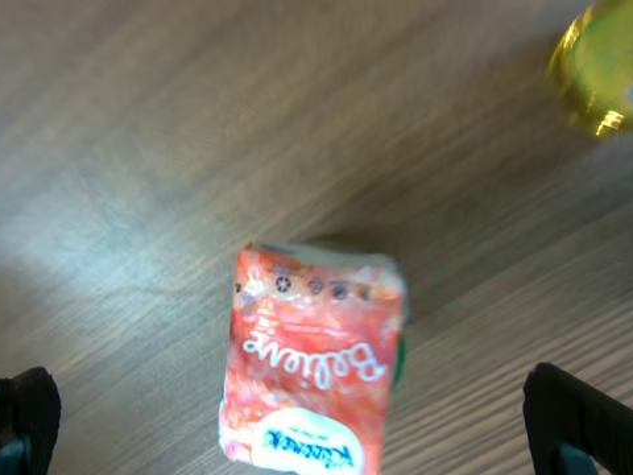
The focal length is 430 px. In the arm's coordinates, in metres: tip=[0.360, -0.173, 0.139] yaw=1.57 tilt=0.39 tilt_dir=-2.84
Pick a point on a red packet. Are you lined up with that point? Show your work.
Red packet: pixel (307, 356)
Going straight down, the gripper lands at: (313, 340)
Error right in the picture ≈ -0.001 m
Error up in the picture ≈ -0.005 m
Picture right, in the arm's axes = (cos(yaw), sin(yaw)) = (cos(1.57), sin(1.57)) = (0.001, 1.000)
Picture up, in the arm's axes = (-sin(yaw), cos(yaw)) = (-1.000, 0.001)
Move = error right × picture right + error up × picture up = -0.001 × (0.001, 1.000) + (-0.005) × (-1.000, 0.001) = (0.005, -0.001) m
Goal = tip + move = (0.360, -0.173) + (0.005, -0.001) = (0.365, -0.174) m
Length of the move = √(0.005² + (-0.001)²) = 0.005 m
Lined up (within 0.02 m)? 0.005 < 0.02, so yes
